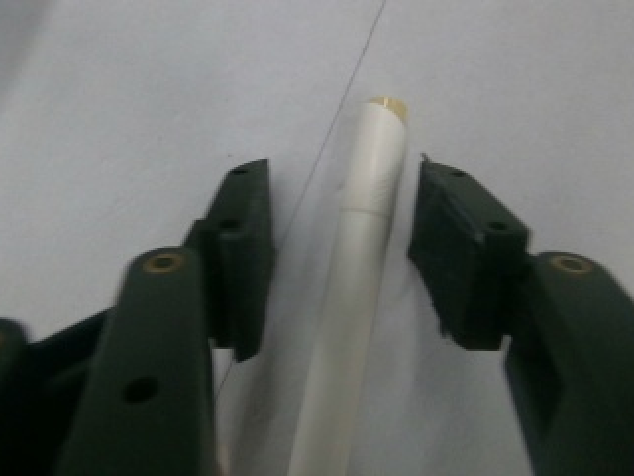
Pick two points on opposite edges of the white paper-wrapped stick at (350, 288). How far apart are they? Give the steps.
Actual span ≈ 1.2 cm
Endpoints: (327, 284), (378, 293)
Apparent span = √((378 - 327)² + (293 - 284)²) = 52 px
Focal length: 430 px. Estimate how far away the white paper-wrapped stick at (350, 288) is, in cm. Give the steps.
Depth = focal length · actual span / apparent span = 430 · 1.2 / 52 = 9.9 cm
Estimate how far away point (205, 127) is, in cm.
11.1
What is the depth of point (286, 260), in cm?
10.8
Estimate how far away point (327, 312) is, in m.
0.10
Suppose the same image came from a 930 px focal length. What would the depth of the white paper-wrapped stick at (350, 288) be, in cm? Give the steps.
Depth = focal length · actual span / apparent span = 930 · 1.2 / 52 = 21.5 cm
